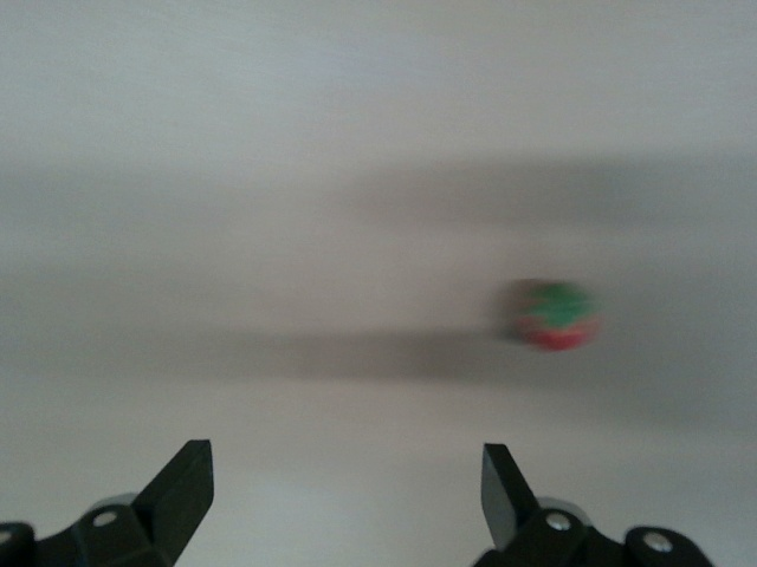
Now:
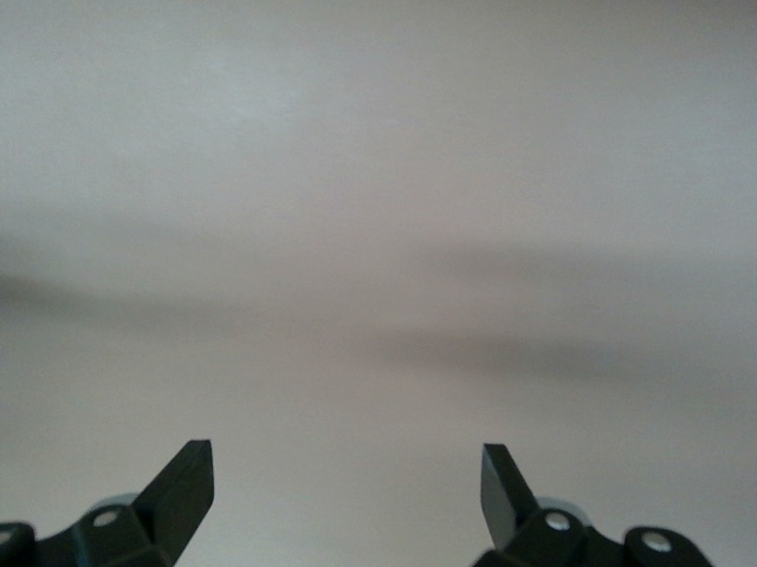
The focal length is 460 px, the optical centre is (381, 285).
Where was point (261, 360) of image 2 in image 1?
[277, 426]
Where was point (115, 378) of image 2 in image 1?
[54, 464]
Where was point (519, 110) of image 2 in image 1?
out of view
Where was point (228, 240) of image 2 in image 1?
[191, 233]
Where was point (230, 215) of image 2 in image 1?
[185, 188]
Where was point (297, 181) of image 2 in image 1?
[301, 107]
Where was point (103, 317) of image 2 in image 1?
[13, 376]
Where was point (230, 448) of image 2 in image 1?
[245, 549]
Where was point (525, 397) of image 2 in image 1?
[735, 457]
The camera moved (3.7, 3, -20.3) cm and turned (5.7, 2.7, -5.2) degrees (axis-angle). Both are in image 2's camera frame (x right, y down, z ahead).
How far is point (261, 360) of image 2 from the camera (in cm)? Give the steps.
Match in image 1: (277, 426)
Lens distortion: small
Corrected for the turn = (277, 426) rotated by (-5.7, -2.7, 5.2) degrees = (235, 468)
Parallax in y = 468 - 360 = 108 px
Pixels from centre = 468 - 285 = 183 px
Depth = (focal length * move down - pixels from centre * move ahead) / parallax = (460 * 3 - 183 * (-20.3)) / 108 = (1380 - (-3714.9)) / 108 = 5094.9 / 108 = 47.2 cm
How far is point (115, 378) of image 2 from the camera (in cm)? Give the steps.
Match in image 1: (54, 464)
Lens distortion: small
Corrected for the turn = (54, 464) rotated by (-5.7, -2.7, 5.2) degrees = (-14, 492)
Parallax in x = -14 - 115 = -129 px
Pixels from centre = -14 - 381 = -395 px
Depth = (focal length * move right - pixels from centre * move ahead) / parallax = (460 * 3.7 - (-395) * (-20.3)) / (-129) = (1702 - 8018.5) / (-129) = -6316.5 / (-129) = 49.0 cm
